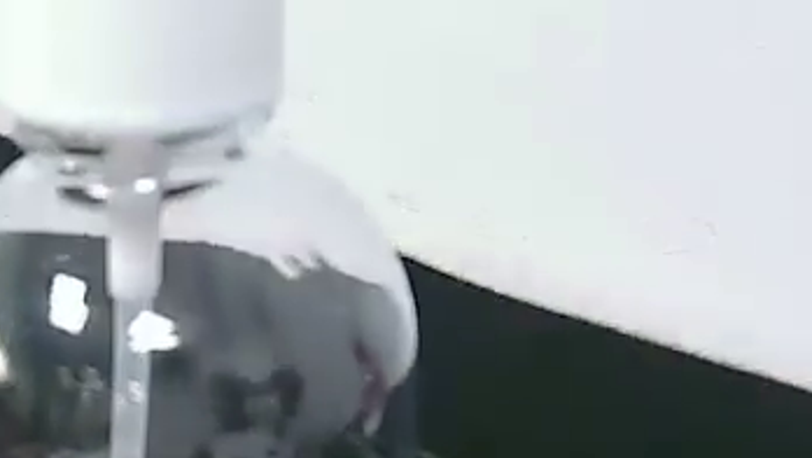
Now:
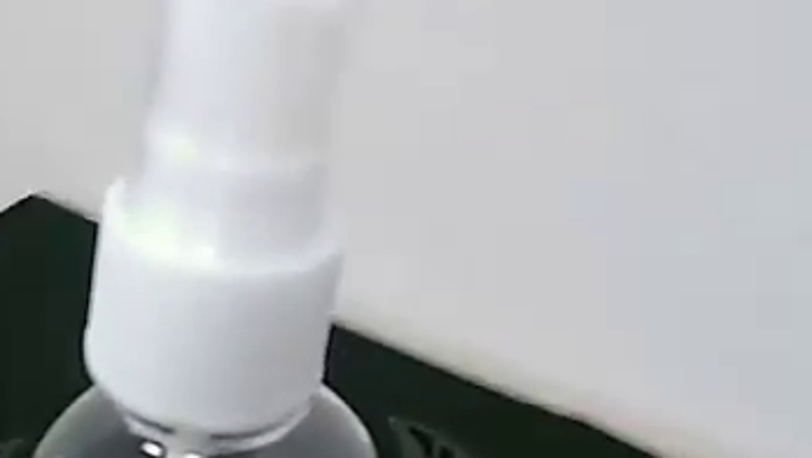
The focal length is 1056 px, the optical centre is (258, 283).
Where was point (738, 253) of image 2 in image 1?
[615, 27]
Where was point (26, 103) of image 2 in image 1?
out of view
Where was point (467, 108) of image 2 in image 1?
out of view
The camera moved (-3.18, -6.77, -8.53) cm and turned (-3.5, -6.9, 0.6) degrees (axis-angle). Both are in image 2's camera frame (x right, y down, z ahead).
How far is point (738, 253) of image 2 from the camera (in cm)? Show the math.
In image 1: (615, 27)
Lens distortion: small
Without the rotation = (615, 27) rotated by (3.5, 6.9, -0.6) degrees = (768, -62)
Shift in y = -62 - 253 = -315 px
Pixels from centre = -62 - 283 = -345 px
Depth = (focal length * move down - pixels from centre * move ahead) / shift = (1056 * (-6.77) - (-345) * (-8.53)) / (-315) = (-7149.12 - 2942.85) / (-315) = -10091.97 / (-315) = 32.0 cm
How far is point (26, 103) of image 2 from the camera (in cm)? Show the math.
In image 1: out of view, so can't triangulate
Depth by eye ≈ 51.2 cm
